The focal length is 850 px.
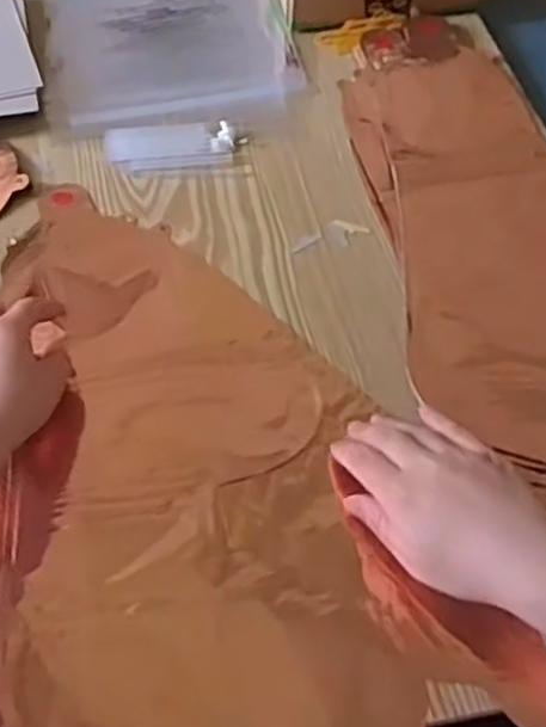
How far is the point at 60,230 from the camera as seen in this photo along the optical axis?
0.62m

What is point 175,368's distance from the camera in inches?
22.32

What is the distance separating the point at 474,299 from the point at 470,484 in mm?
176

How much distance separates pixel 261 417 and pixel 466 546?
0.16 m

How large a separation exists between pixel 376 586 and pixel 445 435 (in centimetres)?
9.5

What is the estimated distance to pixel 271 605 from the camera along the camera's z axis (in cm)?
48.9

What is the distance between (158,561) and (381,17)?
51.6 cm

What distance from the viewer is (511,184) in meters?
0.66

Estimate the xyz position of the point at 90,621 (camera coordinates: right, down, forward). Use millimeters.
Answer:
(-103, 143, 475)

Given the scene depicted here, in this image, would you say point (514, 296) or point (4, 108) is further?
point (4, 108)

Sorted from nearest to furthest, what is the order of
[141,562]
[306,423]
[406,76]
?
1. [141,562]
2. [306,423]
3. [406,76]

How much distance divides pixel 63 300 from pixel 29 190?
0.12 m

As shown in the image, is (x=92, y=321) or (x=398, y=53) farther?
(x=398, y=53)

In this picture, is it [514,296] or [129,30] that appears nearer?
[514,296]

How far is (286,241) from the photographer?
626mm

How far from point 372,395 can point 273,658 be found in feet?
0.58

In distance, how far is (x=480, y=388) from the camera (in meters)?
0.55

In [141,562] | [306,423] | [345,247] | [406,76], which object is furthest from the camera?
[406,76]

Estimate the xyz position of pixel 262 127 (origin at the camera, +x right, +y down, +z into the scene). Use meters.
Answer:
(-0.009, -0.195, 0.686)

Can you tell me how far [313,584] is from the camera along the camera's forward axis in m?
0.50

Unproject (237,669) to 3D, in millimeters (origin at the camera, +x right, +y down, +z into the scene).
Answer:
(-20, 165, 470)

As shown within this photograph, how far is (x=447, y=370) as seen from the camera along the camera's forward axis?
1.837 ft

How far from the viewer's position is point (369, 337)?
0.58 m
